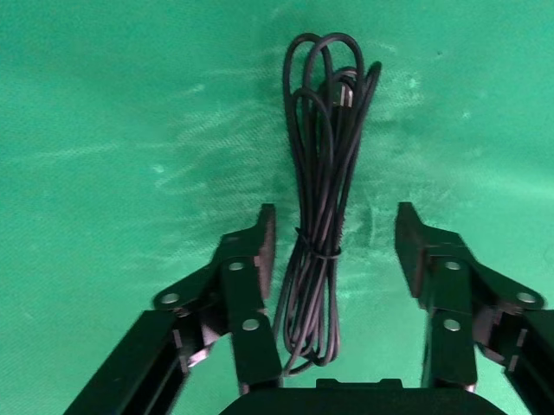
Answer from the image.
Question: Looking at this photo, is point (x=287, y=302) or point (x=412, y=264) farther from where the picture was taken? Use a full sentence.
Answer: For point (x=287, y=302) versus point (x=412, y=264), the deeper object is point (x=287, y=302).

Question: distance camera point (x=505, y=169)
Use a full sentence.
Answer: From the lens, point (x=505, y=169) is about 16.8 centimeters away.

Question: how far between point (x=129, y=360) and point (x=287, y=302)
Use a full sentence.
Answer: Between point (x=129, y=360) and point (x=287, y=302), the distance is 9.2 centimeters.

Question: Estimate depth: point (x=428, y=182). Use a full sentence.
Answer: Point (x=428, y=182) sits 16.9 centimeters from the camera.

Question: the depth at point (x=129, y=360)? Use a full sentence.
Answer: The estimated depth of point (x=129, y=360) from the camera is 8.7 centimeters.

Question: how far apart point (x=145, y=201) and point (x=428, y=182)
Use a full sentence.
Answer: distance from point (x=145, y=201) to point (x=428, y=182) is roughly 12.5 centimeters

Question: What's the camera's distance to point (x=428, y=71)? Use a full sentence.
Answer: Point (x=428, y=71) has a depth from the camera of 15.4 centimeters.

